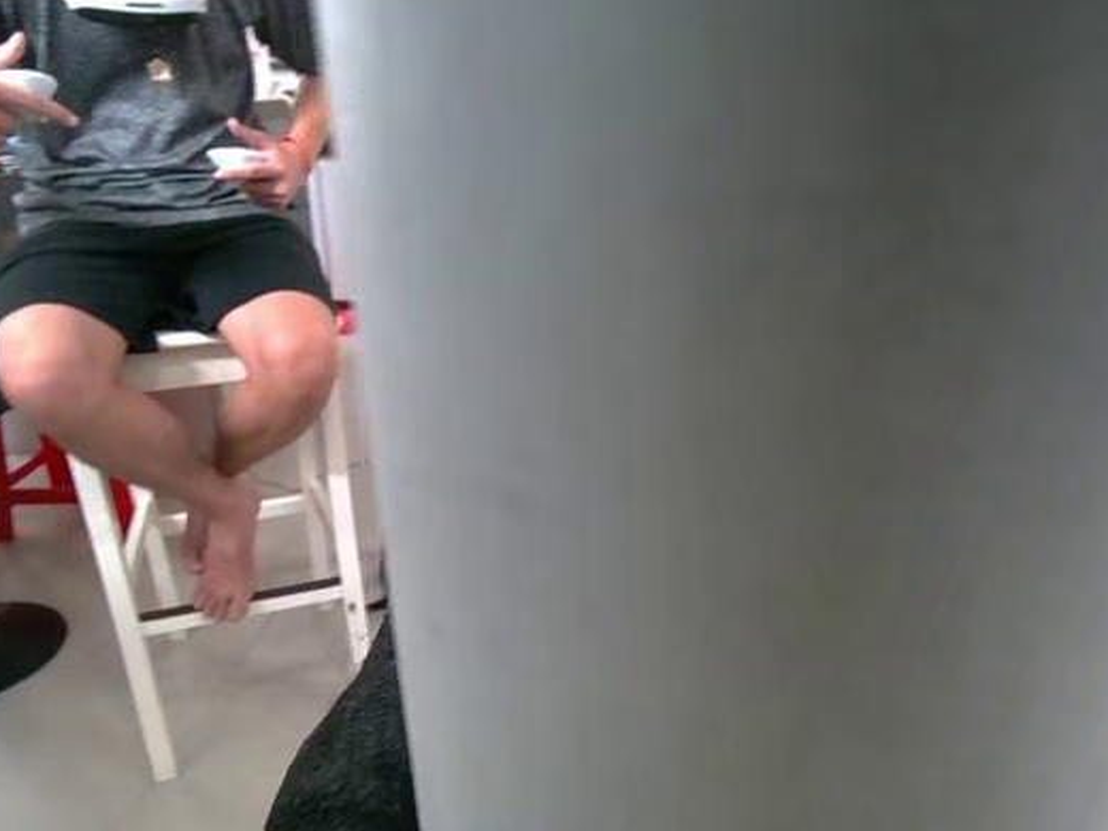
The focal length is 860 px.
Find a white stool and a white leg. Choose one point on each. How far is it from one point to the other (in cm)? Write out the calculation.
White stool: pixel (188, 363), depth ≈ 91.7 cm
White leg: pixel (96, 508), depth ≈ 91.2 cm
Difference in the image plane ≈ 18.3 cm
Depth difference = 91.7 − 91.2 = 0.5 cm
Distance = √(difference in the image plane² + depth difference²) = √(18.3² + 0.5²) = 18.3 cm
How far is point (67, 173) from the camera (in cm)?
91.8
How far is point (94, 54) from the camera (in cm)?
90.7
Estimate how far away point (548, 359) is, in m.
0.05
